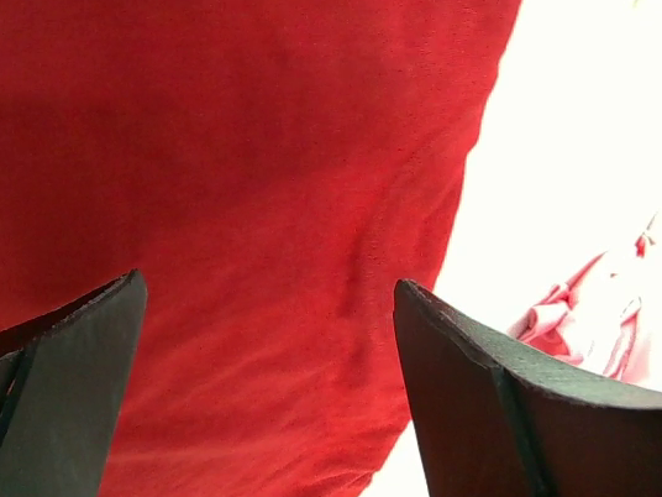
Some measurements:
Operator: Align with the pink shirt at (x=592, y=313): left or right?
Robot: My answer: right.
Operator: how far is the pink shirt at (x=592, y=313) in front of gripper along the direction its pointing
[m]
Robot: Around 0.137 metres to go.
